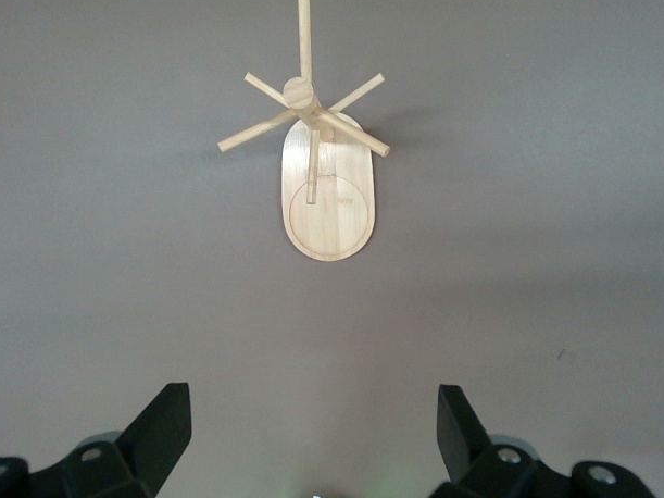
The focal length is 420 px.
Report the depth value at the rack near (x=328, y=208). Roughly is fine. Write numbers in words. Sixty centimetres
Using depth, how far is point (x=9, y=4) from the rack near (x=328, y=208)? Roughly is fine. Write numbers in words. Fifty-one centimetres
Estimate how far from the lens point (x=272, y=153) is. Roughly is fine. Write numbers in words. Sixty centimetres
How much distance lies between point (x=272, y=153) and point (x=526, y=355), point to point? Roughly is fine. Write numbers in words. Forty-eight centimetres
